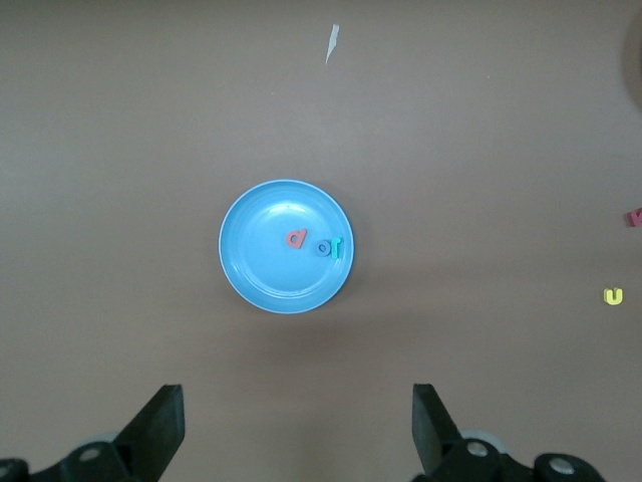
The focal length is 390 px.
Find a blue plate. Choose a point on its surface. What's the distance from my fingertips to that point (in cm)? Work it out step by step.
Where the fingertips would meet: at (299, 392), depth ≈ 16.4 cm
Blue plate: at (286, 245), depth ≈ 58.0 cm
Forward = object depth - fingertip depth = 58.0 - 16.4 = 41.6 cm
Right of the fingertips ≈ -4.6 cm
Down from the fingertips ≈ -6.2 cm
Straight-line distance = √(forward² + right² + down²) = √(41.6² + (-4.6)² + (-6.2)²) = 42.3 cm
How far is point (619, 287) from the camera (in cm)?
58.4
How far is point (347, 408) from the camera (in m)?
0.617
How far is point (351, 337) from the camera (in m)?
0.603
